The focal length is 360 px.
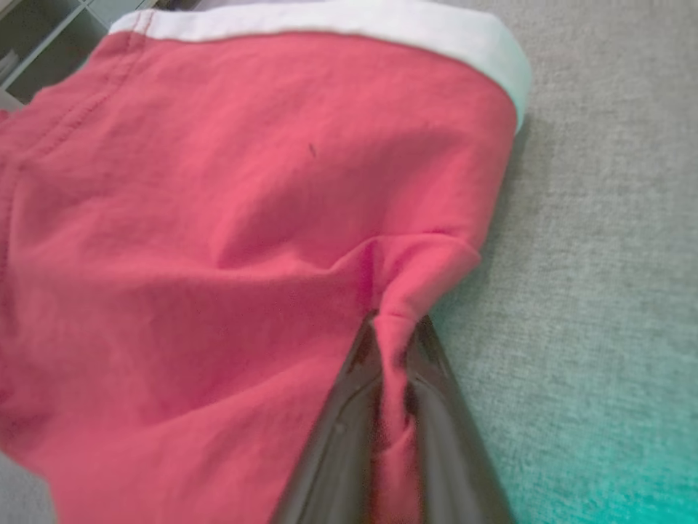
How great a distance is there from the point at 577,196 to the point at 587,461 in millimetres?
65

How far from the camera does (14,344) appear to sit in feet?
0.41

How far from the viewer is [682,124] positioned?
84 millimetres

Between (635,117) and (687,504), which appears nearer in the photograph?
(687,504)

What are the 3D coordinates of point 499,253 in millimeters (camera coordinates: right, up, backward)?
(41, 2, -93)

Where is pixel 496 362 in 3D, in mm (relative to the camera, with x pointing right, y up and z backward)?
(35, -24, -81)

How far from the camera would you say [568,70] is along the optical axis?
0.371 ft

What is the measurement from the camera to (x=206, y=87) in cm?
12.6

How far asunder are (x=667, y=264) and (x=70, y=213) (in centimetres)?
16.8

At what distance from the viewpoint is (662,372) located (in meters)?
0.06

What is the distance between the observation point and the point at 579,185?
91 millimetres

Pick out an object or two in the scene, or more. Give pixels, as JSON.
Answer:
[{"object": "folded garment", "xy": [217, 217]}]

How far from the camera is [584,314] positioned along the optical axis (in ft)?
0.25

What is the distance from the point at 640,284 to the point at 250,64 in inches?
4.99

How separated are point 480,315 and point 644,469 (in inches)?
1.79

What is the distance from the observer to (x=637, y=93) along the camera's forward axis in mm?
96

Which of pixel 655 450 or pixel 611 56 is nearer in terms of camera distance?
pixel 655 450

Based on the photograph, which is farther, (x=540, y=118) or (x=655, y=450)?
(x=540, y=118)
